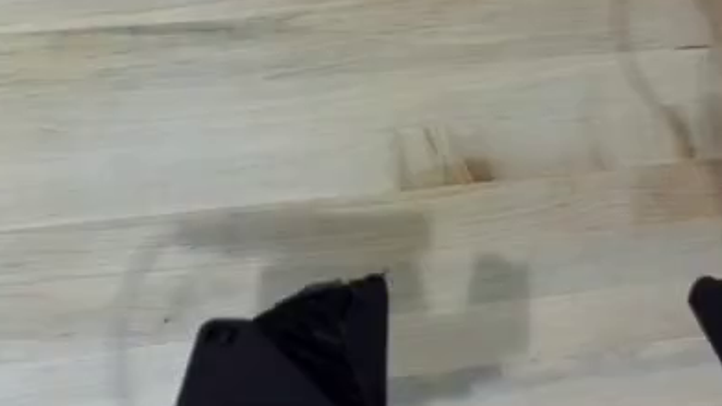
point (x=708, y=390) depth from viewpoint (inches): 19.9
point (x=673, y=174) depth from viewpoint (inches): 20.5
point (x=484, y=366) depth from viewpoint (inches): 19.5
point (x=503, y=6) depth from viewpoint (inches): 20.6
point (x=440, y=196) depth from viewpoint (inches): 19.8
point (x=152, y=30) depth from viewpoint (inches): 19.6
